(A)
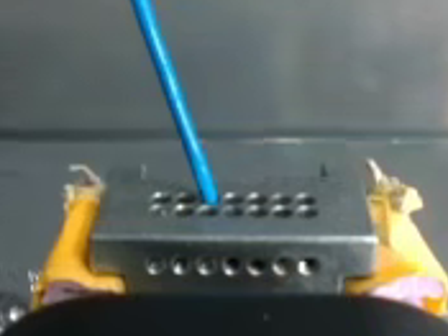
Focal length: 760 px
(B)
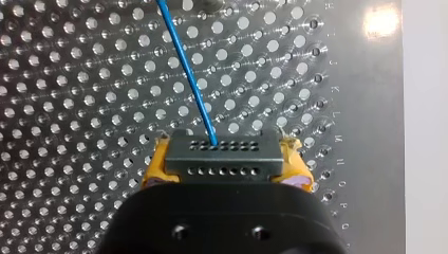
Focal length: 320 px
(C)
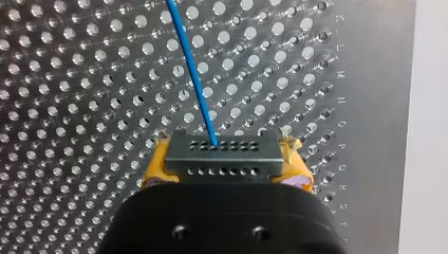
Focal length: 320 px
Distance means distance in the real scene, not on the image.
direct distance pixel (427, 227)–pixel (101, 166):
31 centimetres
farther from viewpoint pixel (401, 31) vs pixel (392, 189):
pixel (392, 189)
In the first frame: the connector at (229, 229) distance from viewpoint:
12 centimetres
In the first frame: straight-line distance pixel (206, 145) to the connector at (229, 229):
13 centimetres
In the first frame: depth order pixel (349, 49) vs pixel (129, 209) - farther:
pixel (349, 49)
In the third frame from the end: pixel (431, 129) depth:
22 centimetres
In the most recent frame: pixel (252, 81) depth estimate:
25 centimetres
